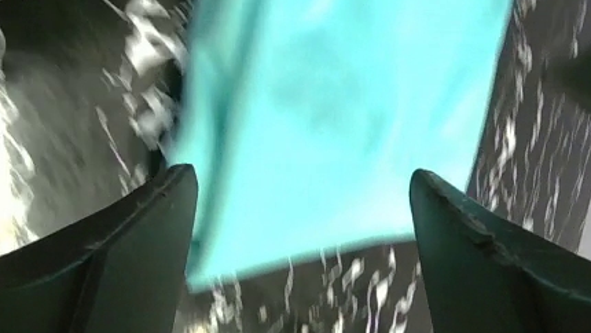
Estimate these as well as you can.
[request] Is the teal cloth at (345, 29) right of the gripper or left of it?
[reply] Right
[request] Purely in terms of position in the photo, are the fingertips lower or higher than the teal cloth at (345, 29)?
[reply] Lower
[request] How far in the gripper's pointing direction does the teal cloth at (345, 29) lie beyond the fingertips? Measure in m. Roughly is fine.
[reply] 0.13 meters
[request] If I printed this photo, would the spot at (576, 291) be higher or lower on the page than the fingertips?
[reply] Lower
